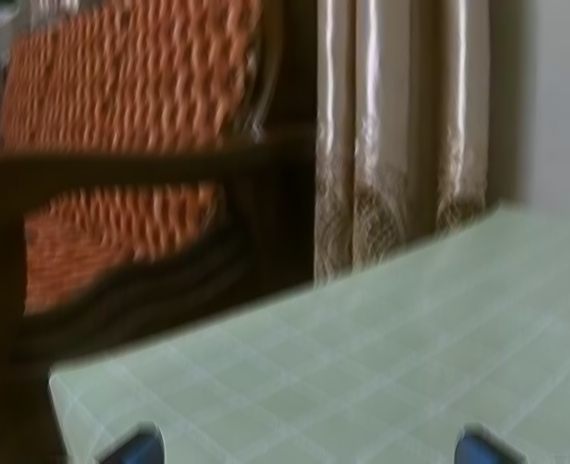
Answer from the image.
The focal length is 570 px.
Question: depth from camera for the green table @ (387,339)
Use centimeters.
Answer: 34.8 centimetres

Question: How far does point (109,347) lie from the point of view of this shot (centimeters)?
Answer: 69.1 centimetres

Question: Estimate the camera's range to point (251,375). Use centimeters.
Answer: 31.4 centimetres

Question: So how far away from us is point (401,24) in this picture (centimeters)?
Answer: 63.5 centimetres

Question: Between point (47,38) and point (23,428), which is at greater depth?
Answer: Point (47,38)

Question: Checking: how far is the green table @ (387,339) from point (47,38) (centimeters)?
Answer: 160.6 centimetres

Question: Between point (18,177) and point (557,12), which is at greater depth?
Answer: Point (557,12)

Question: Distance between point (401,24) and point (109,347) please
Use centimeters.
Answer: 53.2 centimetres

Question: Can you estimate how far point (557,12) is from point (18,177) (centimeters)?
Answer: 64.0 centimetres

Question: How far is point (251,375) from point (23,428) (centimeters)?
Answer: 41.6 centimetres

